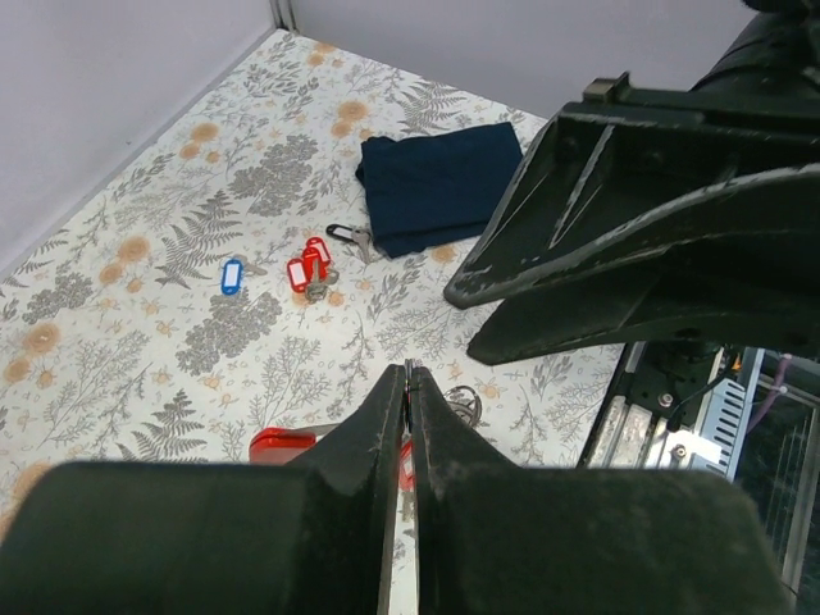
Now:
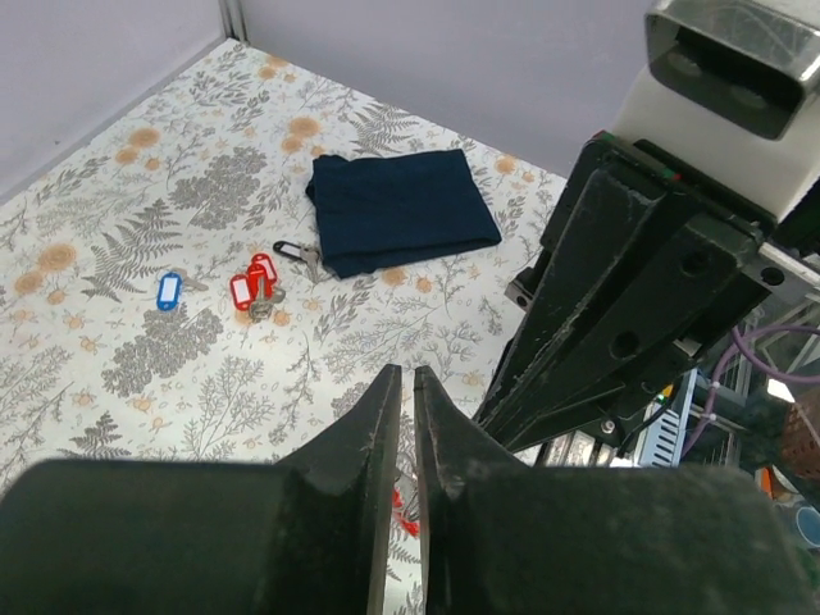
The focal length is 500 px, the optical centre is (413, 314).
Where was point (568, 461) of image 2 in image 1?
[622, 435]
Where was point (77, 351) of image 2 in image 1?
[154, 335]
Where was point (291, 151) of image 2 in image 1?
[341, 136]
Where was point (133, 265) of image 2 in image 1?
[199, 254]
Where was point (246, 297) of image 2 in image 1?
[302, 280]
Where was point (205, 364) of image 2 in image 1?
[267, 344]
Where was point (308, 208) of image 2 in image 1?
[358, 190]
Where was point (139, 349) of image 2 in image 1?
[207, 331]
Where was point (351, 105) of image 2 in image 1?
[398, 85]
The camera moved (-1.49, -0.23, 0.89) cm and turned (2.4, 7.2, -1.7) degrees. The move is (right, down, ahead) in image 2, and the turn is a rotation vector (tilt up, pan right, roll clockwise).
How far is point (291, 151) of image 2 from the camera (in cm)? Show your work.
In image 1: (341, 136)
Lens distortion: small
With the camera's turn undone = (341, 136) rotated by (-2.4, -7.2, 1.7) degrees = (282, 152)
Parallax in x = 282 - 291 = -9 px, too small to triangulate
Depth by eye ≈ 70.4 cm
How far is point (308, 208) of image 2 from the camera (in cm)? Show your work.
In image 1: (358, 190)
Lens distortion: small
With the camera's turn undone = (358, 190) rotated by (-2.4, -7.2, 1.7) degrees = (298, 207)
Parallax in x = 298 - 308 = -10 px
Pixels from centre = 298 - 413 = -115 px
Depth = (focal length * move right - pixels from centre * move ahead) / parallax = (500 * (-1.49) - (-115) * 0.89) / (-10) = (-745 - (-102.35)) / (-10) = -642.65 / (-10) = 64.3 cm
